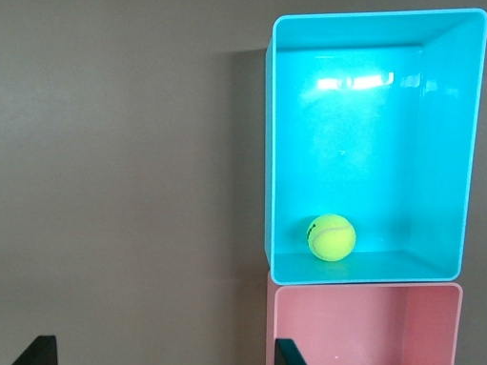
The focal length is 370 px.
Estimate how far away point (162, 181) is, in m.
0.55
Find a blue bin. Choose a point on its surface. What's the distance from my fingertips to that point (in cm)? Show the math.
Where the fingertips would meet: pixel (168, 346), depth ≈ 16.4 cm
Blue bin: pixel (374, 91), depth ≈ 52.3 cm
Forward = object depth - fingertip depth = 52.3 - 16.4 = 35.9 cm
Right of the fingertips ≈ 26.9 cm
Down from the fingertips ≈ -23.2 cm
Distance = √(forward² + right² + down²) = √(35.9² + 26.9² + (-23.2)²) = 50.5 cm
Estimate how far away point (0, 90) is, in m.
0.53
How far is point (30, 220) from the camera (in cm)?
56.2
